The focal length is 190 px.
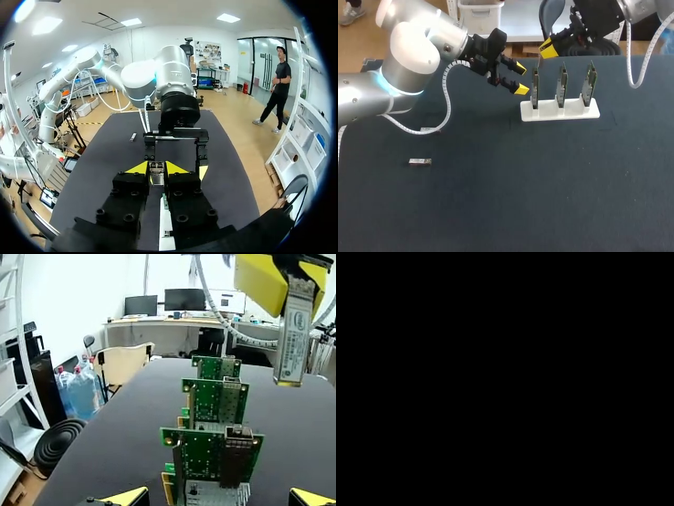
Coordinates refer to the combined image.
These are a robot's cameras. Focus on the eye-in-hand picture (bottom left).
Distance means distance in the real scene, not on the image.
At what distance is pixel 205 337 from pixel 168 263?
1610mm

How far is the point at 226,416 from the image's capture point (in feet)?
0.601

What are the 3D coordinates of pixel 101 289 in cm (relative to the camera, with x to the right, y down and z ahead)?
(-106.7, -139.4, 257.9)

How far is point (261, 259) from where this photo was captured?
0.257 ft

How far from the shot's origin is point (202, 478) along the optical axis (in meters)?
0.124

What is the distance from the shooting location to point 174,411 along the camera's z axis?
1.324 feet

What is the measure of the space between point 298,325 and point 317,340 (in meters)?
2.742

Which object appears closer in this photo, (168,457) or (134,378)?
(168,457)

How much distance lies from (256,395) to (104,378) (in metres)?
1.285

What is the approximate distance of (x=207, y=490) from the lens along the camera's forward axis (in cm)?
12.1

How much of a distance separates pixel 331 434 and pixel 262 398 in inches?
7.71

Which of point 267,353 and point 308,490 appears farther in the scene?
point 267,353

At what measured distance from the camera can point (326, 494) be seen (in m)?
0.168

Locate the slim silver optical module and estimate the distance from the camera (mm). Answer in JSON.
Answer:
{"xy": [293, 333], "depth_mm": 73}

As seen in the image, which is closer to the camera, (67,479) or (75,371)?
(67,479)

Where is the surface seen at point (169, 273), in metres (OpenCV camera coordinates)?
(-0.093, -1.832, 2.958)

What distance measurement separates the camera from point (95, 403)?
179.1cm

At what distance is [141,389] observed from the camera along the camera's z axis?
50.9 cm
